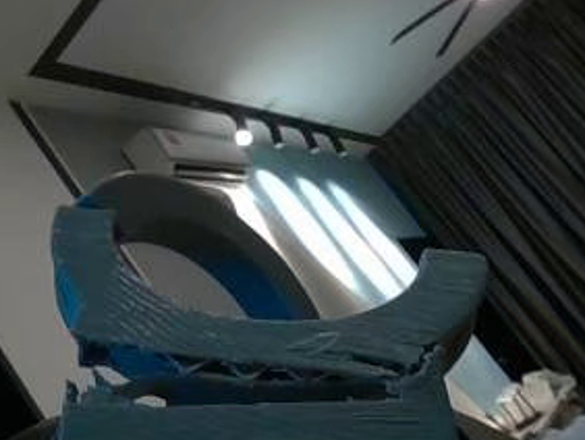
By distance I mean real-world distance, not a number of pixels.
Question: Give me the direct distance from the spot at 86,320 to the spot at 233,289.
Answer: That's roughly 3.4 cm.

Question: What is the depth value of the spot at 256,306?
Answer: It's roughly 12.9 cm from the lens.

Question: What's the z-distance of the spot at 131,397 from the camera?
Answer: Estimated at 9.7 cm.

